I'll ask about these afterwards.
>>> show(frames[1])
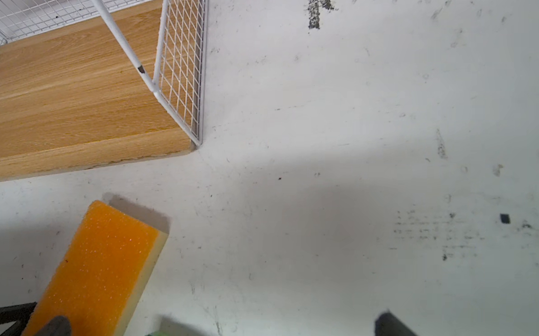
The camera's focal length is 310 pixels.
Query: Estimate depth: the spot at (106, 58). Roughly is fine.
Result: roughly 31 centimetres
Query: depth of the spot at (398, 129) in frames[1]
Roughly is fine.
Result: roughly 24 centimetres
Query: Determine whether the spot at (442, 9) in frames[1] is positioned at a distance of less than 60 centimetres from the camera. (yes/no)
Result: yes
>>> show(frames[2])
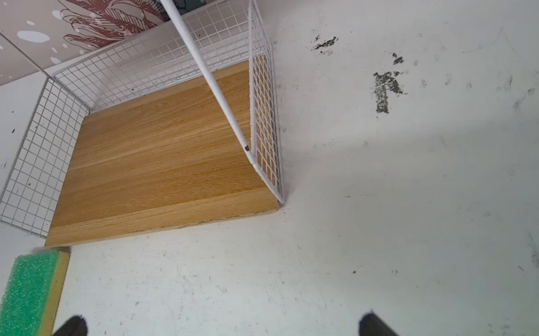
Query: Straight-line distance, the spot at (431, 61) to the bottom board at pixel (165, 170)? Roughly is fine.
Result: roughly 29 centimetres
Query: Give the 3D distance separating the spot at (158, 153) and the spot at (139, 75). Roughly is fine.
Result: roughly 17 centimetres
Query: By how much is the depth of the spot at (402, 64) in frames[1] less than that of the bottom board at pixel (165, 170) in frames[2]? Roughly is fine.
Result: 7 centimetres
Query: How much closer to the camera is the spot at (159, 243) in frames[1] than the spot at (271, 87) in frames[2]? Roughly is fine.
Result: 13 centimetres
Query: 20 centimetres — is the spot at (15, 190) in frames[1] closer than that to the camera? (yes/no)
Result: no
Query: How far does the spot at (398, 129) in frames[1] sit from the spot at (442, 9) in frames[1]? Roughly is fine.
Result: roughly 11 centimetres
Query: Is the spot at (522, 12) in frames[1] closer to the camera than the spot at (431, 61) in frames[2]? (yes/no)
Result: yes
